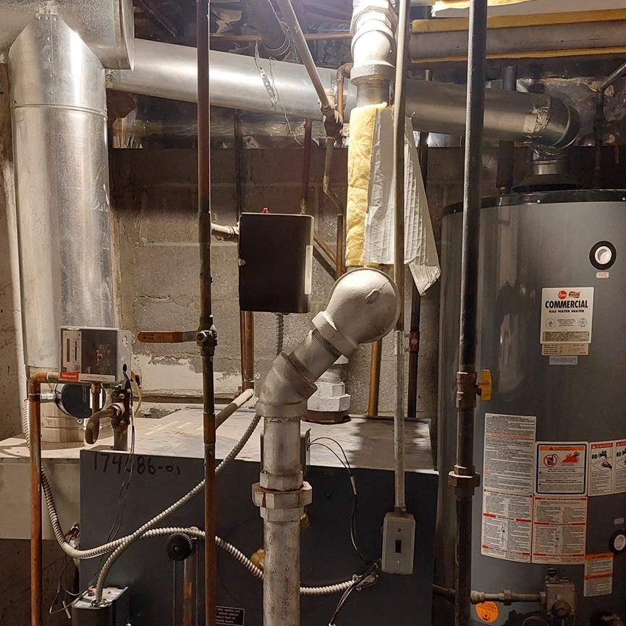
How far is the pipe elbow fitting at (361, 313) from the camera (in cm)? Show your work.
Edge pixels: (322, 339), (391, 279)
True size ≈ 14.7 cm
Size in the image = √((391 - 322)² + (339 - 279)²) = 91 px
Focal length ≈ 770 px
Distance = focal length × true size / size in the image = 770 × 14.7 / 91 = 124.4 cm
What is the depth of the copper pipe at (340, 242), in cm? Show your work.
Edge pixels: (341, 212), (339, 276)
True size ≈ 19.0 cm
Size in the image = √((341 - 339)² + (276 - 212)²) = 64 px
Distance = focal length × true size / size in the image = 770 × 19.0 / 64 = 228.6 cm
